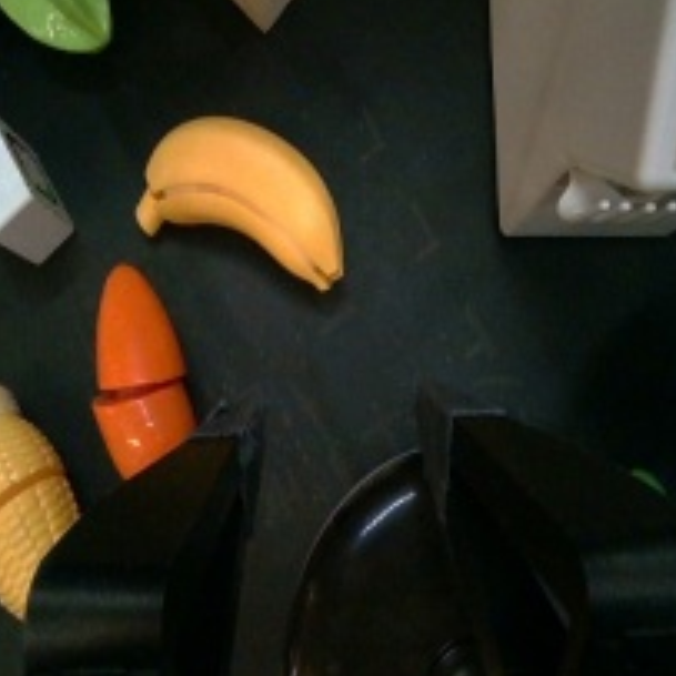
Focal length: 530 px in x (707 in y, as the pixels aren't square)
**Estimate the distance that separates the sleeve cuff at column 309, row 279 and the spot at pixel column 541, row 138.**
I can't tell, because I don't see any sleeve cuff.

**Depth to the spot at pixel column 404, row 131, please.**
That's 23.8 centimeters.

**is there a banana here**
yep

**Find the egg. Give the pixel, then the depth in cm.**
I can't answer that: there isn't an egg in the photo.

